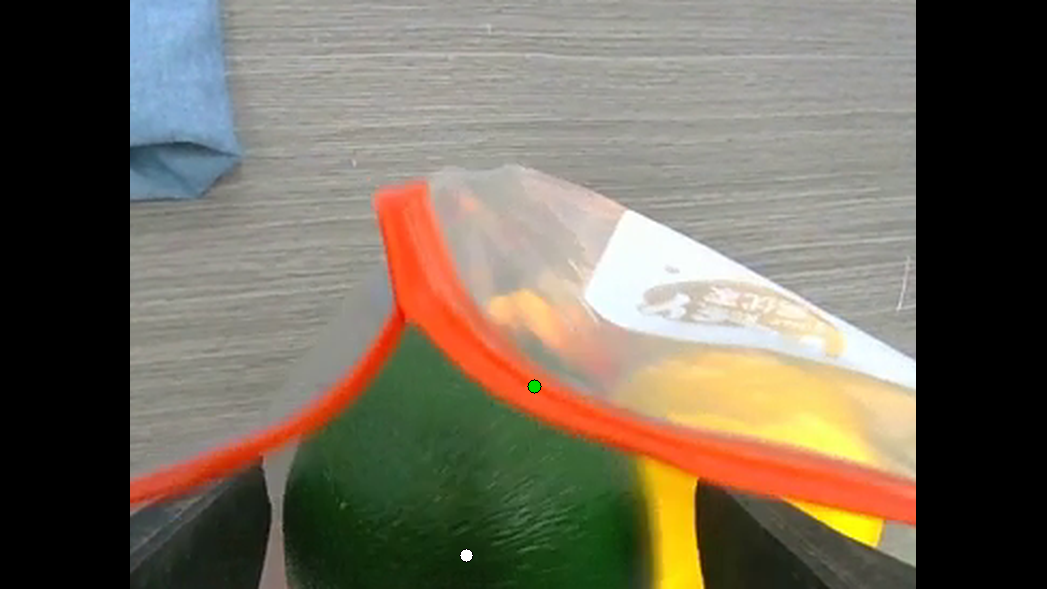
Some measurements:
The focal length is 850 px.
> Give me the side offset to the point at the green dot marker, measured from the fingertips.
10 millimetres to the right
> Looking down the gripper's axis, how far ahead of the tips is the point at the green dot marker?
approx. 9 millimetres
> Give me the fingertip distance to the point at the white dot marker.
approx. 20 millimetres
